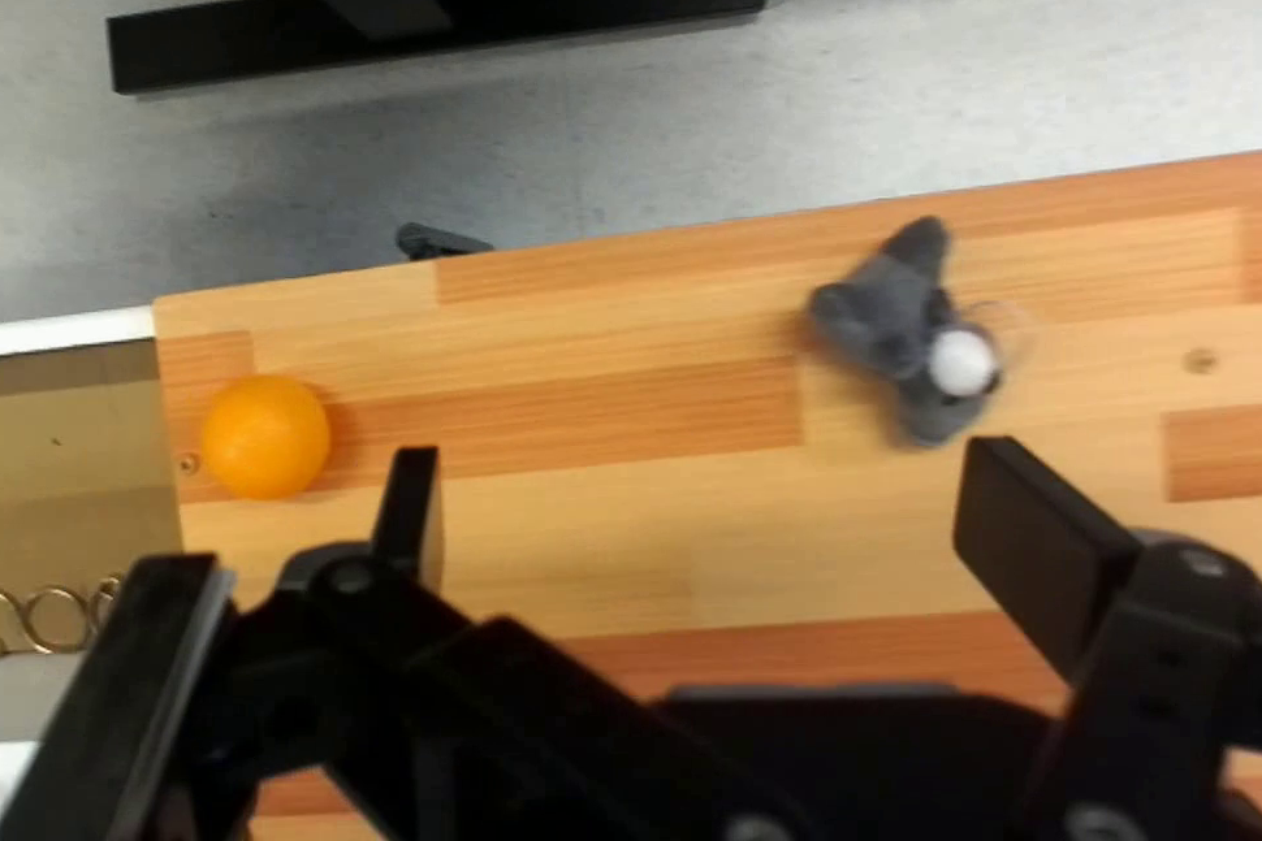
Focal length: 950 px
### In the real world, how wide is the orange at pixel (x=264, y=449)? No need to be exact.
4 centimeters

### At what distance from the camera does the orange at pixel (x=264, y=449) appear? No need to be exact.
32 centimeters

